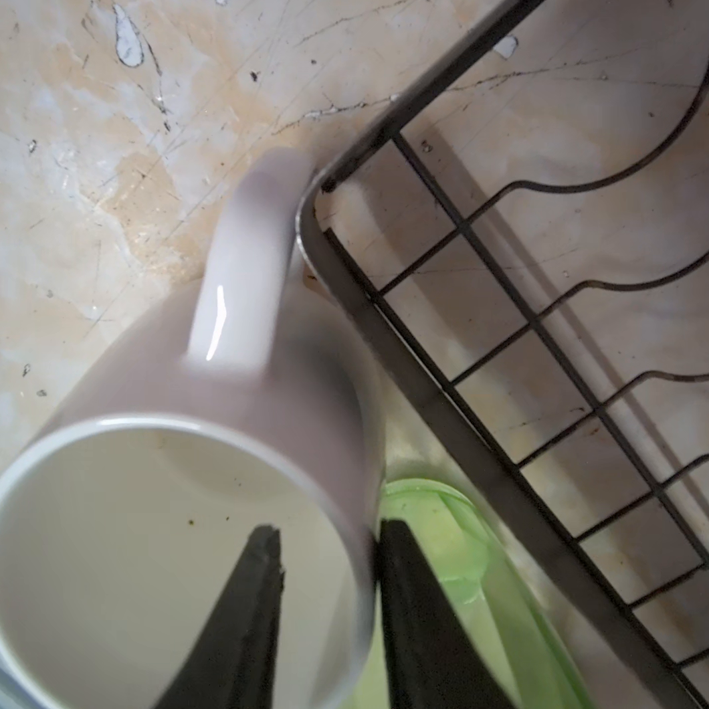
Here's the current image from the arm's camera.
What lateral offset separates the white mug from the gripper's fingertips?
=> 0.4 in to the left
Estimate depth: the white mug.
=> 3.2 in
